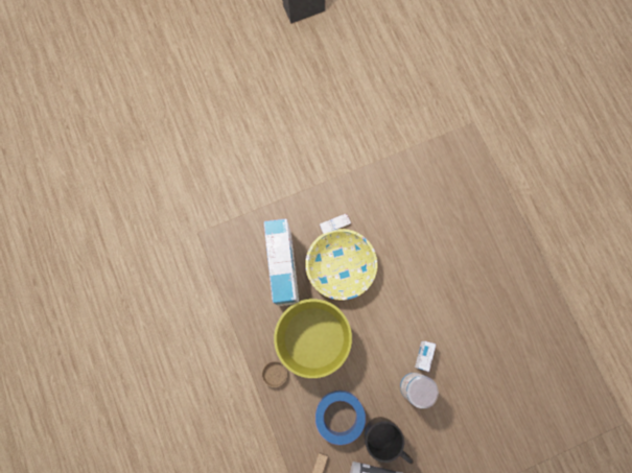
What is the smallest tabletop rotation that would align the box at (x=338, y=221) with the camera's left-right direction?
22 degrees
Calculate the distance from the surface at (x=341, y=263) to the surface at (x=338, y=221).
10 cm
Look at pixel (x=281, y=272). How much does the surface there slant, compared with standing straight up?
90 degrees
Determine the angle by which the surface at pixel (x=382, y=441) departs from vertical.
89 degrees
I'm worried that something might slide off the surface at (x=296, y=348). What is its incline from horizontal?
0 degrees
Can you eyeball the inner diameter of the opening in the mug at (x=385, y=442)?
8 cm
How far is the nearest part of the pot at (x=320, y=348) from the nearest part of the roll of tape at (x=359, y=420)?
5 cm
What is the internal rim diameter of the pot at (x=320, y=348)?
16 cm
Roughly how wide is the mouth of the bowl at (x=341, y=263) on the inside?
16 cm
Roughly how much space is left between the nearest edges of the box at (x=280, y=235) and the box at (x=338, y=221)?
7 cm
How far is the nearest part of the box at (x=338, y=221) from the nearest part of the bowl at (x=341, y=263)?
2 cm
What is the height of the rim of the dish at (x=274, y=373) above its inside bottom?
2 cm
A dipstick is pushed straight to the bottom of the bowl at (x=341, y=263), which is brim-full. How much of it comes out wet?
5 cm
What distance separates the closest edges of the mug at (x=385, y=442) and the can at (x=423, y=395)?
6 cm
